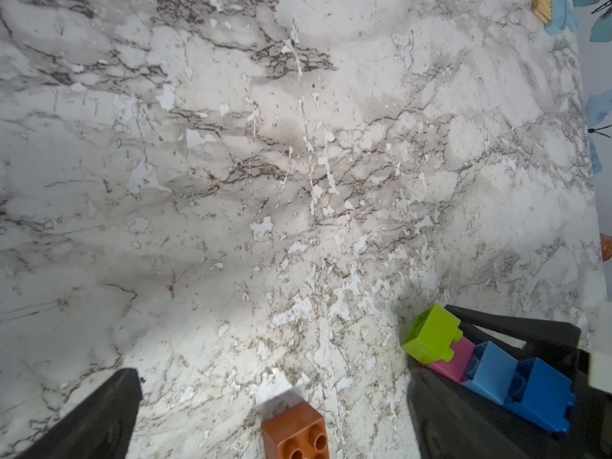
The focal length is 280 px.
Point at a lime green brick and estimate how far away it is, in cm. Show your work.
Pixel: (437, 330)
Edges: (421, 363), (449, 312)
Apparent span = √((449 - 421)² + (363 - 312)²) = 58 px
Real span ≈ 4.0 cm
Depth = focal length · real span / apparent span = 280 · 4.0 / 58 = 19.3 cm
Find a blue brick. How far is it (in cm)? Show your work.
Pixel: (492, 365)
Edges: (481, 395), (500, 348)
Apparent span = √((500 - 481)² + (395 - 348)²) = 51 px
Real span ≈ 3.2 cm
Depth = focal length · real span / apparent span = 280 · 3.2 / 51 = 17.6 cm
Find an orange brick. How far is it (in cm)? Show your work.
Pixel: (294, 433)
Edges: (263, 440), (326, 433)
Apparent span = √((326 - 263)² + (440 - 433)²) = 63 px
Real span ≈ 3.5 cm
Depth = focal length · real span / apparent span = 280 · 3.5 / 63 = 15.6 cm
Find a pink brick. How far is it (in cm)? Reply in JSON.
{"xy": [453, 370], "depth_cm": 19.3}
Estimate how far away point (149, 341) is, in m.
0.14
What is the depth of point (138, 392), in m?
0.10
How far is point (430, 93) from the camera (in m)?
0.26
